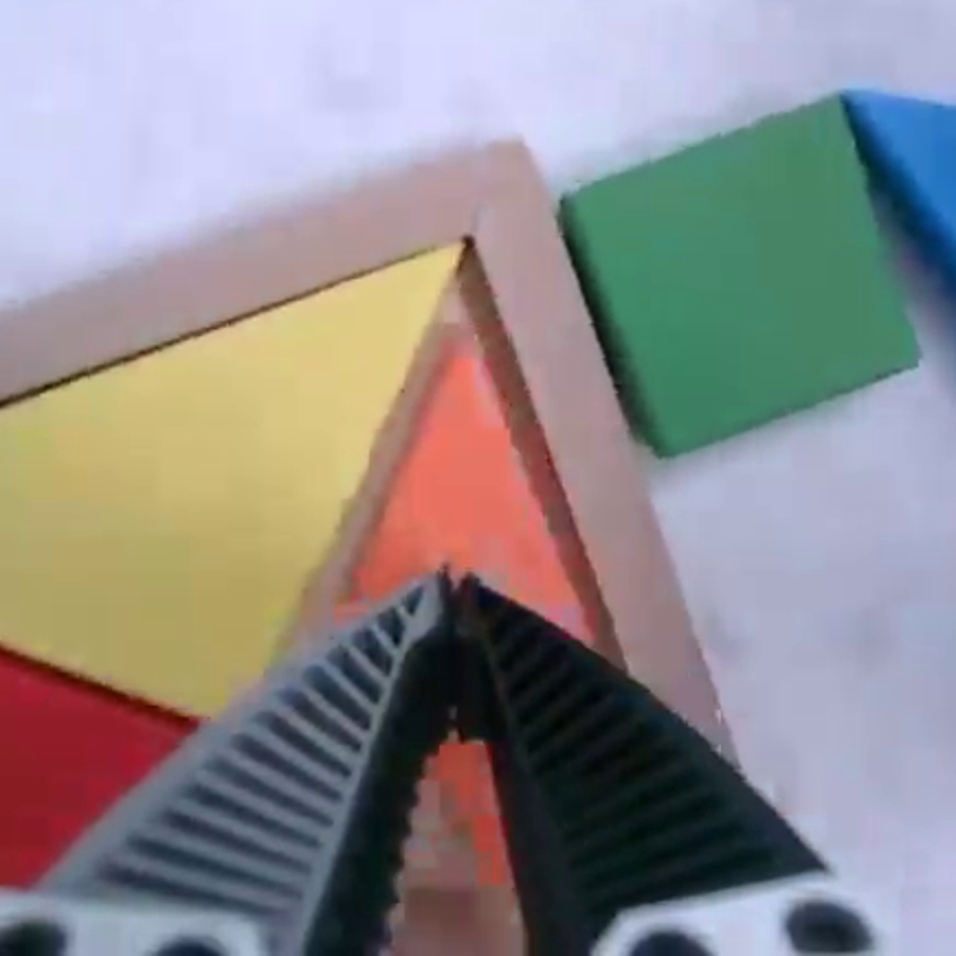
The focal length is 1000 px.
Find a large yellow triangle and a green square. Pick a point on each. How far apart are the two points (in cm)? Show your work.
Large yellow triangle: pixel (126, 526), depth ≈ 11.7 cm
Green square: pixel (746, 302), depth ≈ 11.6 cm
Offset across the image ≈ 7.7 cm
Depth offset = 11.7 − 11.6 = 0.1 cm
Straight-line distance = √(offset across the image² + depth offset²) = √(7.7² + 0.1²) = 7.7 cm
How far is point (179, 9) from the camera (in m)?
0.113
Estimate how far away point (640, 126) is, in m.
0.119
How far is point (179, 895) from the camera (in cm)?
8.2
